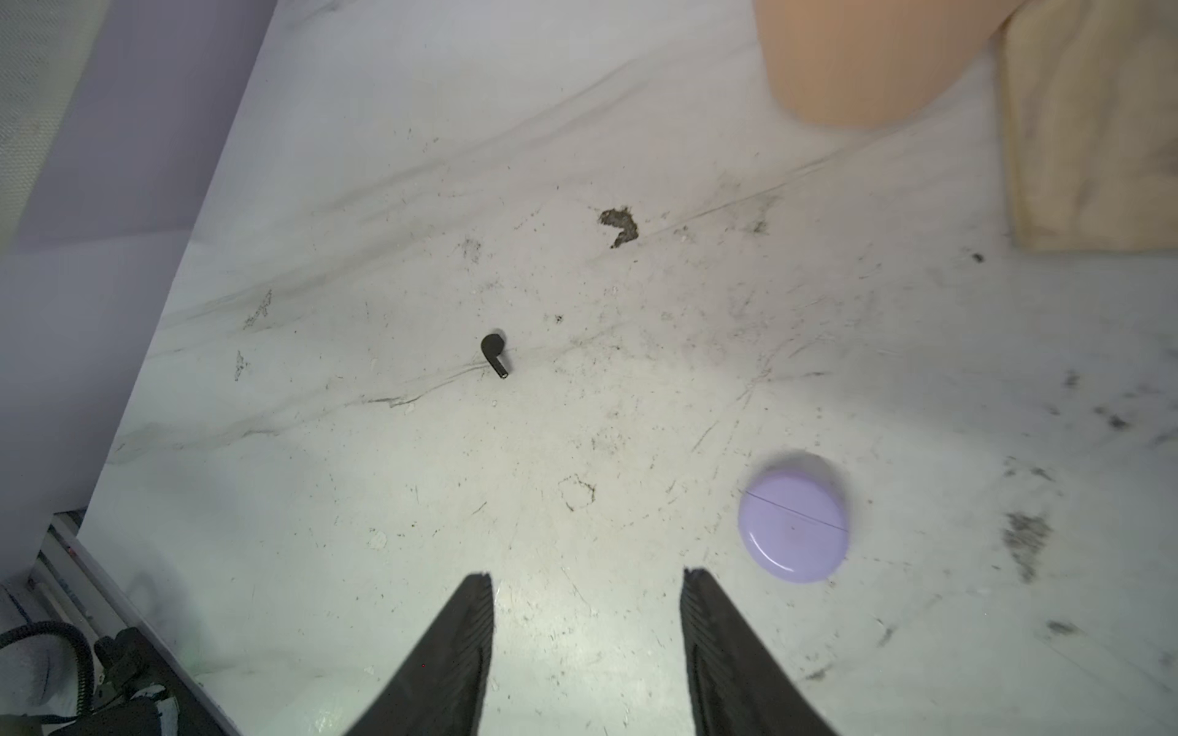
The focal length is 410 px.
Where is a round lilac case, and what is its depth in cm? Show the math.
Location: (795, 535)
Edges: (765, 568), (822, 486)
Size in pixels = sqrt((822 - 765)^2 + (568 - 486)^2) = 100 px
Real size: about 4.7 cm
Distance from the camera = focal length * real size / size in pixels = 410 * 4.7 / 100 = 19.3 cm
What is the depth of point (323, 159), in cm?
41.8
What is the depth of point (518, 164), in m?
0.33
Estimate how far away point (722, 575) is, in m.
0.22
